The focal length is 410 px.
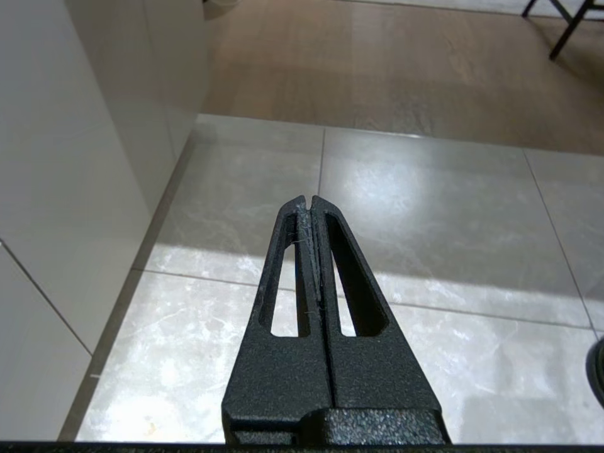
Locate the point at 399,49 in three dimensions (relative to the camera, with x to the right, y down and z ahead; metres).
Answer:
(0.396, -0.731, 1.732)

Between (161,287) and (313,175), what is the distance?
0.52 meters

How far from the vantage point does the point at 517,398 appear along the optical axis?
0.80 m

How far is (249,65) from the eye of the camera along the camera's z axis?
156.2cm

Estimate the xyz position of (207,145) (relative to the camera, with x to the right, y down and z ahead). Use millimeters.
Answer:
(-286, -243, 1209)

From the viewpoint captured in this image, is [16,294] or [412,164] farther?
[412,164]

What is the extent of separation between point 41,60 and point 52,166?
124 mm

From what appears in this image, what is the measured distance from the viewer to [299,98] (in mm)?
1429

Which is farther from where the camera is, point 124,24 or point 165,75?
point 165,75

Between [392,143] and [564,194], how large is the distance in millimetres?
493

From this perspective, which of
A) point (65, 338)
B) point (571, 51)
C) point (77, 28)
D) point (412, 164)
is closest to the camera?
point (77, 28)

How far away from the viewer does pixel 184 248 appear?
0.96 m

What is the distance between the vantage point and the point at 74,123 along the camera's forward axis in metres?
0.53

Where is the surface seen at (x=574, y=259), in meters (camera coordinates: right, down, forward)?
(0.659, 0.081, 1.044)

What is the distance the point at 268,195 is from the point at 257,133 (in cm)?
27.2

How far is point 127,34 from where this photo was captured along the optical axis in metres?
0.65

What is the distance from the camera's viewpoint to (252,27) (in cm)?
178.6

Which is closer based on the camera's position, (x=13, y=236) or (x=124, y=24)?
(x=13, y=236)

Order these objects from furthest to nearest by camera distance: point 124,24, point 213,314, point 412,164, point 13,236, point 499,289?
point 412,164, point 499,289, point 213,314, point 124,24, point 13,236

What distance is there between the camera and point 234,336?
0.82 m

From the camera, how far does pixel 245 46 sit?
65.52 inches

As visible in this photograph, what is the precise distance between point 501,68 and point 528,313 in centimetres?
113.9

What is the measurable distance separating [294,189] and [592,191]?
0.85 metres
